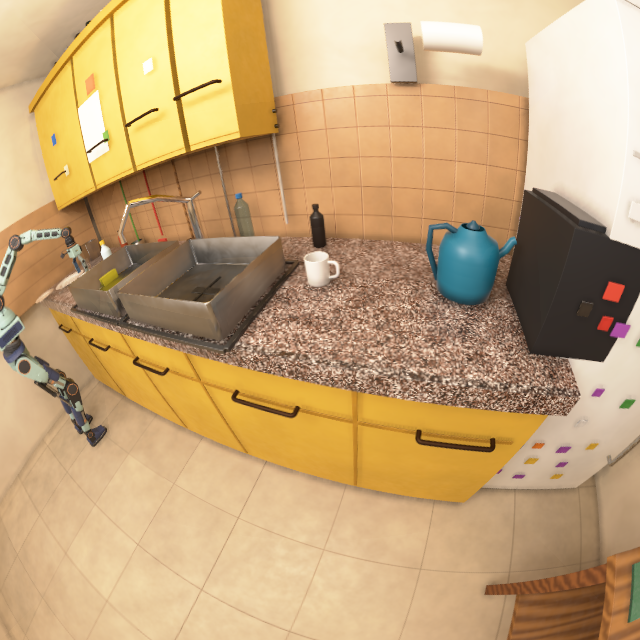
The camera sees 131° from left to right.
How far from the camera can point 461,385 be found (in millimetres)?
543

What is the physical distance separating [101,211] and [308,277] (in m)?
2.049

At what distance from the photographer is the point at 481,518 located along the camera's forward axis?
955mm

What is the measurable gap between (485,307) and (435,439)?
425 millimetres

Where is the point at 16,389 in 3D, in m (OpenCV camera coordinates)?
(-2.388, 0.547, 1.220)

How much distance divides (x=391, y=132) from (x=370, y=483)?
149.2cm

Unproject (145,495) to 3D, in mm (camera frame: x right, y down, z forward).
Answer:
(-1010, 1016, 1181)

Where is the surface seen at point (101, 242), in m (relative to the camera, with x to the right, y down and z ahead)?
(-1.319, -0.468, 1.291)

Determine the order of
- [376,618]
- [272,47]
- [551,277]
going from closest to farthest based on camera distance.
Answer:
[551,277]
[376,618]
[272,47]

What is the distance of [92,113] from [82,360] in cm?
192.9

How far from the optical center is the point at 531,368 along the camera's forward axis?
1.767 feet

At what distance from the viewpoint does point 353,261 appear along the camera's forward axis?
1.044 metres

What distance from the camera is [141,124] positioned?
32.72 inches

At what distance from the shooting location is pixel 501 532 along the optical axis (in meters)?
0.865

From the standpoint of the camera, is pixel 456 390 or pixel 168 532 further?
pixel 168 532

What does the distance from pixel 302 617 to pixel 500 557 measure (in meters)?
0.922

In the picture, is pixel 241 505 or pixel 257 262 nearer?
pixel 257 262

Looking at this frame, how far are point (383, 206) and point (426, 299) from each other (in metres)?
0.524

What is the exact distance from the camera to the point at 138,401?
1.655 meters

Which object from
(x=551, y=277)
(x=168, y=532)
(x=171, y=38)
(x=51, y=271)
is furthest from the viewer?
(x=51, y=271)

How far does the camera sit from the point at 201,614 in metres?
0.681

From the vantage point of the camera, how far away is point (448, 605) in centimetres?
65.4

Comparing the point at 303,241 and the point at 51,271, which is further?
the point at 51,271
